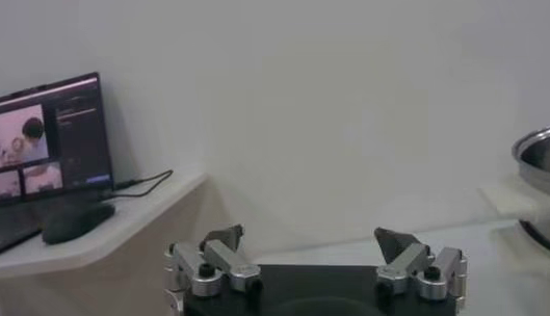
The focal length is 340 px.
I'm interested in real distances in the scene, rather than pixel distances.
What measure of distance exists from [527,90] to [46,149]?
94.8 cm

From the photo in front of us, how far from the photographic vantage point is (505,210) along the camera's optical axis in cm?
29.1

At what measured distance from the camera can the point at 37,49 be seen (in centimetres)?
75.5

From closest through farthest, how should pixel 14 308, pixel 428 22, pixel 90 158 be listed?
pixel 428 22, pixel 90 158, pixel 14 308

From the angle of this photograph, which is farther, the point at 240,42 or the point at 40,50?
the point at 40,50

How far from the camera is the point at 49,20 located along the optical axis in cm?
73.6

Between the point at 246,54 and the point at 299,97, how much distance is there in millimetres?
133

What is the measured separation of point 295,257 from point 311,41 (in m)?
0.428

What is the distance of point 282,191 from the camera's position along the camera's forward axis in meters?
0.710

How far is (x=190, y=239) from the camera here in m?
0.776

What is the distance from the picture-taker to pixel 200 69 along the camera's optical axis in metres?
0.691

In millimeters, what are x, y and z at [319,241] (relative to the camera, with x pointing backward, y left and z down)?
(-716, -95, 175)

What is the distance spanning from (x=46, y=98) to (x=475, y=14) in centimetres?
85.5

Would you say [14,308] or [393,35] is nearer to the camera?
[393,35]

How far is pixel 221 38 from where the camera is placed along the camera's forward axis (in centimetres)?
67.0

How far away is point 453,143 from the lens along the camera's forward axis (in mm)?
621

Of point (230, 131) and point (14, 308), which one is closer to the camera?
point (230, 131)

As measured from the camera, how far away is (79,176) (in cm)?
72.2

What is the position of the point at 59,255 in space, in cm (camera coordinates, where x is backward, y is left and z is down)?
(-42.9, 25.8, 11.7)

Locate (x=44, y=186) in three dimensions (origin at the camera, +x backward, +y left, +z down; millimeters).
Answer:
(-743, 481, 59)

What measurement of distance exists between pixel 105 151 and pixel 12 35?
339mm

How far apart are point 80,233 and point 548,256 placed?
0.544m

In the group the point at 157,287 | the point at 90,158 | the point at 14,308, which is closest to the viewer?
the point at 90,158
